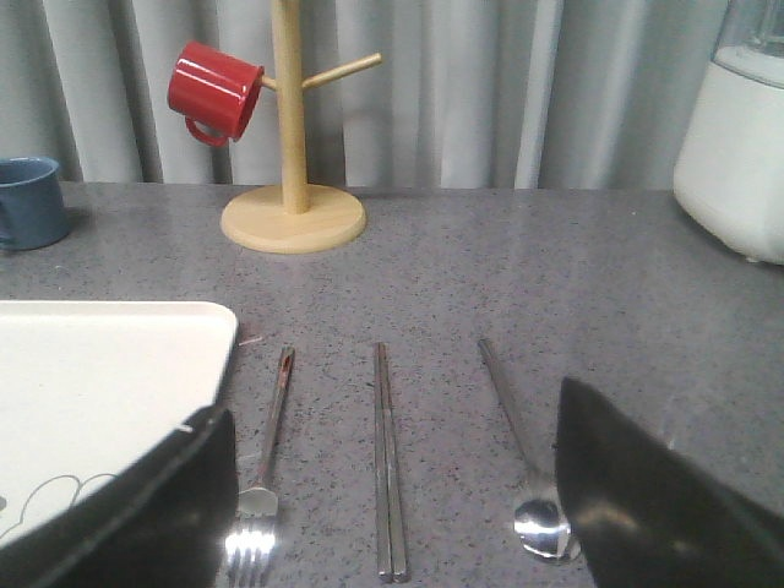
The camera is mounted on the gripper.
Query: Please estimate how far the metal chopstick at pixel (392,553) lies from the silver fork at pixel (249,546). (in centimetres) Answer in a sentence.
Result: As the crow flies, the metal chopstick at pixel (392,553) to the silver fork at pixel (249,546) is 7.2 cm.
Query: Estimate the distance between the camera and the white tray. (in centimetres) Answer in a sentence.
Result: The depth of the white tray is 40.0 cm.
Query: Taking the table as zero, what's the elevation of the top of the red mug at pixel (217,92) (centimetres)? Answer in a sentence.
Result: The top of the red mug at pixel (217,92) is 16.3 cm above the table.
